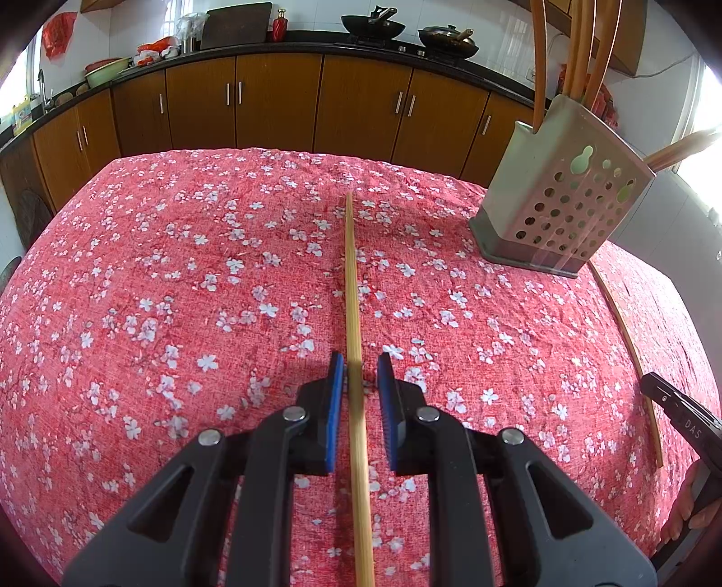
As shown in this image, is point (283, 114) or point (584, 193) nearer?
point (584, 193)

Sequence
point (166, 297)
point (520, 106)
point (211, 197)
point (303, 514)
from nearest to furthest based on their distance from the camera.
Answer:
point (303, 514) → point (166, 297) → point (211, 197) → point (520, 106)

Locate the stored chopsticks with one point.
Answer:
(582, 45)

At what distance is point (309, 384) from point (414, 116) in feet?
4.278

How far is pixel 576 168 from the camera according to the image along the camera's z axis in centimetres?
13.1

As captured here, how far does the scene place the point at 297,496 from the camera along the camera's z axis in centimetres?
9.0

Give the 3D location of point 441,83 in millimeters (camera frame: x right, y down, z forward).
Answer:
(355, -925, 916)

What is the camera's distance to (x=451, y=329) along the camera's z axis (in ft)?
0.517

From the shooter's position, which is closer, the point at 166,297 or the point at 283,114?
the point at 166,297

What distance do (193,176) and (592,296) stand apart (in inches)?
16.68

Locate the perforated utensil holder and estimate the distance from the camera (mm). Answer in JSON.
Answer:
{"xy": [563, 203], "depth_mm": 158}

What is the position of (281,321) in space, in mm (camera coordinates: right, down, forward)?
(-41, 14, 142)

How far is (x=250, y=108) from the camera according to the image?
970 mm

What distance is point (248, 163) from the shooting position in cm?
24.6

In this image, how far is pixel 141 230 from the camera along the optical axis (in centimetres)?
16.5

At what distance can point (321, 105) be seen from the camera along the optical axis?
3.294 ft

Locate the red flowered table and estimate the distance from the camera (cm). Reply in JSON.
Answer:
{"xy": [158, 294], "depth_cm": 13.6}

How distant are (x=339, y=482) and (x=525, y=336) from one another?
0.147 m

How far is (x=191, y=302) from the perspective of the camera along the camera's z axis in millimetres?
137

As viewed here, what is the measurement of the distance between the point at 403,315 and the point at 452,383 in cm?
4.8
